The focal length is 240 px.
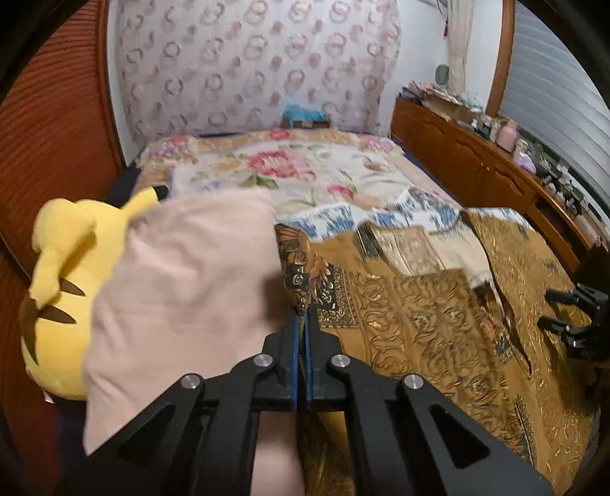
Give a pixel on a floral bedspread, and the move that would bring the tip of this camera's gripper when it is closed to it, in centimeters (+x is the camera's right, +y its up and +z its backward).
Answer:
(305, 172), offset (1.1, 35.3, -74.9)

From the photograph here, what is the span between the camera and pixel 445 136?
1.304m

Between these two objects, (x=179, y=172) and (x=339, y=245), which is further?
(x=179, y=172)

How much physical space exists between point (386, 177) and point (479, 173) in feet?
2.623

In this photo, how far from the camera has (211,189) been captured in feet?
2.442

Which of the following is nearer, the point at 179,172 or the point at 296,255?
the point at 296,255

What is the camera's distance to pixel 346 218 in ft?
0.846

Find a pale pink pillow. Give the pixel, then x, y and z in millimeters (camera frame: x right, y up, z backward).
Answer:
(183, 290), at (-79, -24, -140)

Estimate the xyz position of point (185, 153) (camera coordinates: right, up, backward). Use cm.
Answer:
(-54.2, 46.0, -91.4)

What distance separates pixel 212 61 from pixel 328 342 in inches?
75.43

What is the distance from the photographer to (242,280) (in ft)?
0.498

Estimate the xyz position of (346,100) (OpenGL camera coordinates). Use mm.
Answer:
(365, 1272, -1630)

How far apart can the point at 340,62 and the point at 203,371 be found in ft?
6.757

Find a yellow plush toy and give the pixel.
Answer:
(65, 267)

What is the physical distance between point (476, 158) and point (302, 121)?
1.251 metres

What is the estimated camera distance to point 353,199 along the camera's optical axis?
29.86 inches

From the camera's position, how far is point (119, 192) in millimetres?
644

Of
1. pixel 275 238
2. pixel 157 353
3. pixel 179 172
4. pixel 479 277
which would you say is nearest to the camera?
pixel 157 353

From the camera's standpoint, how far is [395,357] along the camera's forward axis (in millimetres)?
146

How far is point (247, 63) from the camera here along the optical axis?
4.171 feet
